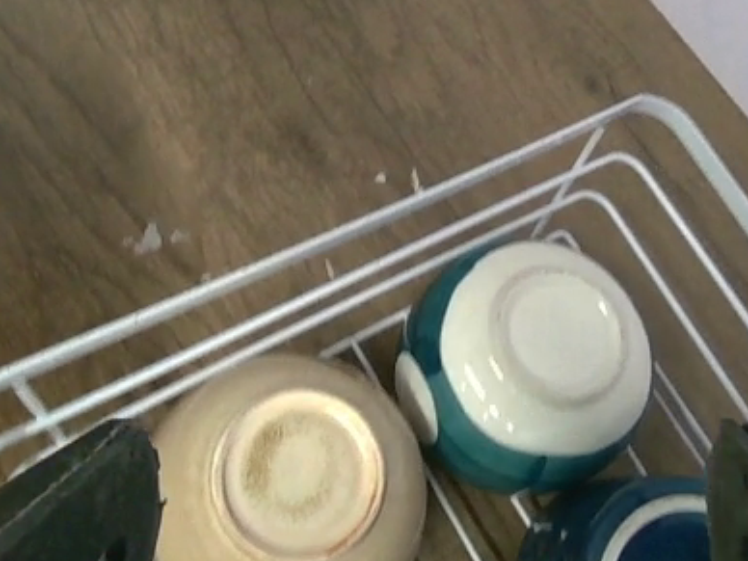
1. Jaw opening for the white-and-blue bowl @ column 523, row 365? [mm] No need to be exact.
roughly 107 mm
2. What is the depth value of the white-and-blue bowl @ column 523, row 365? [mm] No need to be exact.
roughly 295 mm
